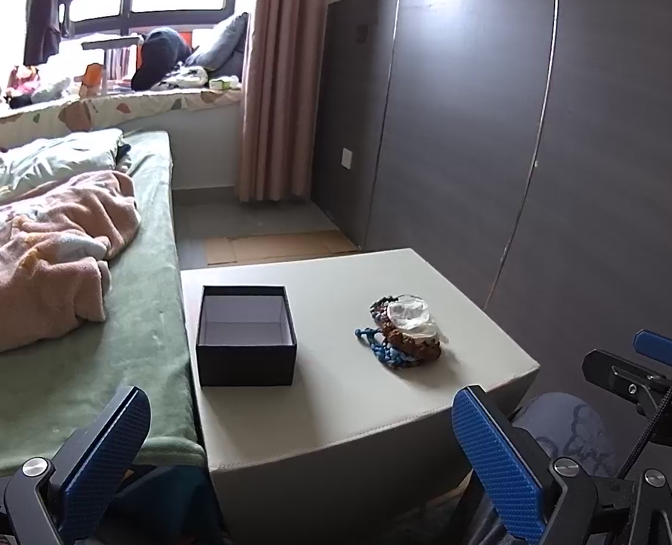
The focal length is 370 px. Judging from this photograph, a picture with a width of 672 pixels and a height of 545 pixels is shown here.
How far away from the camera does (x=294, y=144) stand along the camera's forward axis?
192.2cm

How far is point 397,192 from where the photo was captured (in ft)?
4.492

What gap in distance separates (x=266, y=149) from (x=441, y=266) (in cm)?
113.7

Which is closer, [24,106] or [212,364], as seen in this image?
[212,364]

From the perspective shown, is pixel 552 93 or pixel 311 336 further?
pixel 552 93

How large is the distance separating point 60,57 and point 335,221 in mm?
2257

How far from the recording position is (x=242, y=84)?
5.530ft

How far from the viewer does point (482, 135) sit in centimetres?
93.8

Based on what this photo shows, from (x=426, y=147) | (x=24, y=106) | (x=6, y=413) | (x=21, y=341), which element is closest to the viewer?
(x=6, y=413)

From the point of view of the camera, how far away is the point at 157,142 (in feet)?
4.551

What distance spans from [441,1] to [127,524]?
4.757 ft

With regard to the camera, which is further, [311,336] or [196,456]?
[311,336]

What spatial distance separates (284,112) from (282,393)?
5.553 feet

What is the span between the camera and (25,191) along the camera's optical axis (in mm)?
695

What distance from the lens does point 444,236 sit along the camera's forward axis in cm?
115.7

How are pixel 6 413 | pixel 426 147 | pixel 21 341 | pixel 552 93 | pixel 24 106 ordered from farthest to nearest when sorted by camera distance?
pixel 24 106
pixel 426 147
pixel 552 93
pixel 21 341
pixel 6 413

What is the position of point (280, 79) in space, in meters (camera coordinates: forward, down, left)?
(1.658, -0.974, 0.257)

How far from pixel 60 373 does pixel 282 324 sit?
0.284m

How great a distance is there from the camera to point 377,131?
56.77 inches

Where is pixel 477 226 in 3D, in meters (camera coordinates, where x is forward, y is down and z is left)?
(1.017, -0.134, -0.413)

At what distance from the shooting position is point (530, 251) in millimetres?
844

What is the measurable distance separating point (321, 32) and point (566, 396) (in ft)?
6.470

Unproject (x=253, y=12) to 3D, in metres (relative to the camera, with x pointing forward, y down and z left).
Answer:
(1.431, -1.269, 0.362)
